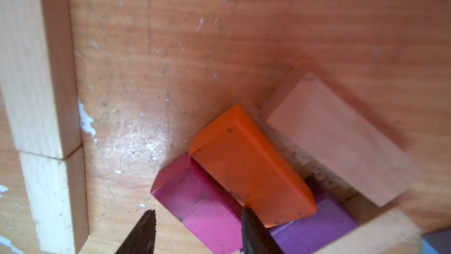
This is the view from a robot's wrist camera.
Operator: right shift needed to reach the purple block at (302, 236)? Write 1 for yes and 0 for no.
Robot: 1
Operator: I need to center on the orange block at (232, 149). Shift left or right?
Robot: With the gripper as reference, the orange block at (232, 149) sits to the right.
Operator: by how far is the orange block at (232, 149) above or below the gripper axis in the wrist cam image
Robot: To bring the jaws onto the orange block at (232, 149) vertically in the wrist view, the gripper should travel 1.6 inches up.
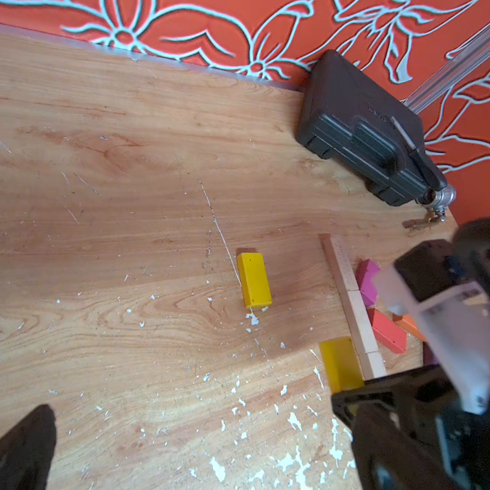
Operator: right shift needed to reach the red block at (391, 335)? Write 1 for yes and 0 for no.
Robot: 1
